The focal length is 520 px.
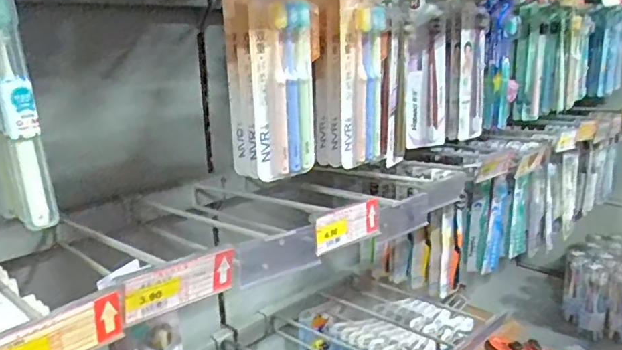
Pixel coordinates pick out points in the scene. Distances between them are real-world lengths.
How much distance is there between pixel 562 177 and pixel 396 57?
26.34 inches

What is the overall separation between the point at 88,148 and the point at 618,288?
1335mm

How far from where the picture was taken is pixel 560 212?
1194 mm

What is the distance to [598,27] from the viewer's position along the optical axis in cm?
116.8

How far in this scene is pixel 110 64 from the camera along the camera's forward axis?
73.8 cm

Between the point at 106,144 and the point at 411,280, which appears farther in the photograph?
the point at 411,280

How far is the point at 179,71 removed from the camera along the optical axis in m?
0.809

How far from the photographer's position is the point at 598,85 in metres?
1.367

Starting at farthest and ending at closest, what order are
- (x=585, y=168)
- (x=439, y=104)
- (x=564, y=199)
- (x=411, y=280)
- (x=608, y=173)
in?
(x=608, y=173), (x=585, y=168), (x=564, y=199), (x=411, y=280), (x=439, y=104)

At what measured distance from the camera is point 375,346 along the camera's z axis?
2.977ft

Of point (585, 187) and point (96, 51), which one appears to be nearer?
point (96, 51)

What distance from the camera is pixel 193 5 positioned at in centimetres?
76.8

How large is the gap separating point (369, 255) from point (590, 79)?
794mm

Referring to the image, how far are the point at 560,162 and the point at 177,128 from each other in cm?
81.3

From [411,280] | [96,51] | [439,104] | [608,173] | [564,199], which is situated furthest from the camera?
[608,173]

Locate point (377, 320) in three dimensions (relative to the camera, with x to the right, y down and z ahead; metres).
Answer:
(0.123, 0.267, 0.967)

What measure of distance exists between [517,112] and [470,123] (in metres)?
0.281

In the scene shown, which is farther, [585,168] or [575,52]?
[585,168]

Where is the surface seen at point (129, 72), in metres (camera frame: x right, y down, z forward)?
(-0.256, -0.146, 0.760)

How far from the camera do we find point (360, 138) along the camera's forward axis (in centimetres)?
65.1

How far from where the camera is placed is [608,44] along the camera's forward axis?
4.044ft

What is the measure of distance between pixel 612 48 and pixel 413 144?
0.792 meters

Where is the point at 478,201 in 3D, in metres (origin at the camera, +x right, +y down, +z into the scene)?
(0.321, 0.050, 0.984)
